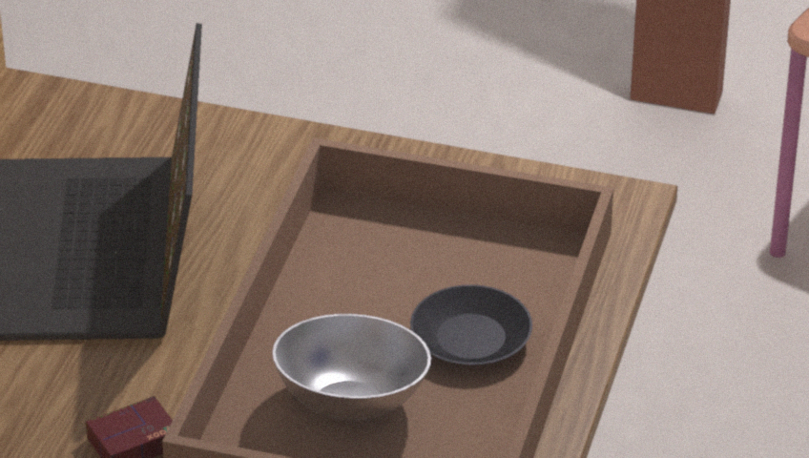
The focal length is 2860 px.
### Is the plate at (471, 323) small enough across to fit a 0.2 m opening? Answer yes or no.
Yes.

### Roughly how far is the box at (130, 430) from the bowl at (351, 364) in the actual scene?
0.29 m.

